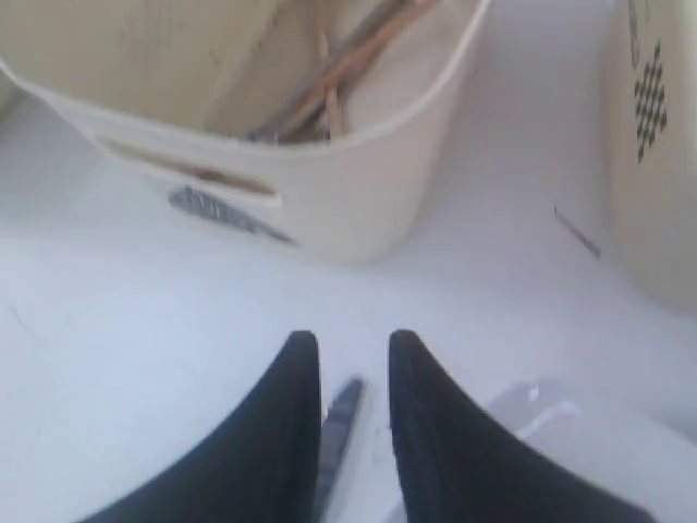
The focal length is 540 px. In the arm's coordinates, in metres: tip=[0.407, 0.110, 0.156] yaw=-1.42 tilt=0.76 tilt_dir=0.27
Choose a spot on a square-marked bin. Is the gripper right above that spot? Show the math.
Square-marked bin: at (658, 196)
Spot straight below the gripper: (375, 431)
Error right in the picture ≈ 0.121 m
Error up in the picture ≈ 0.091 m
Picture right, in the arm's axes = (cos(yaw), sin(yaw)) = (cos(-1.42), sin(-1.42)) = (0.150, -0.989)
Picture up, in the arm's axes = (-sin(yaw), cos(yaw)) = (0.989, 0.150)
Move = error right · picture right + error up · picture up = 0.121 · (0.150, -0.989) + 0.091 · (0.989, 0.150) = (0.108, -0.106) m
New position = tip + move = (0.407, 0.110) + (0.108, -0.106) = (0.515, 0.004) m
Distance to move = √(0.108² + (-0.106)²) = 0.151 m
Lined up (within 0.02 m)? 0.151 ≥ 0.02, so no
